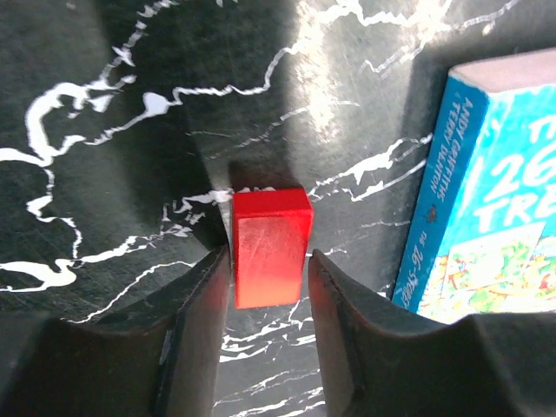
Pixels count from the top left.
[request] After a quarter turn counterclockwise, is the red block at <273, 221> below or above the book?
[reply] below
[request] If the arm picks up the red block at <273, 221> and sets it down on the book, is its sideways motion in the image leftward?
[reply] no
